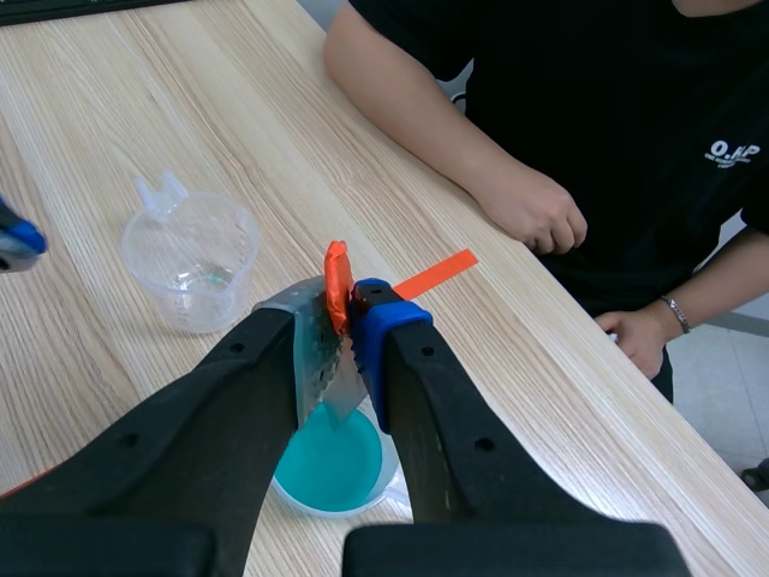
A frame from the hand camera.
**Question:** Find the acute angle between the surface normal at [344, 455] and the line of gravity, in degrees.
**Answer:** 14 deg.

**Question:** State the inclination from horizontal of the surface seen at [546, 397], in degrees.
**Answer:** 0 deg.

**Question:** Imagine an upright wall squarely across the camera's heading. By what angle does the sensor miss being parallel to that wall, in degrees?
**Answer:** 58 deg.

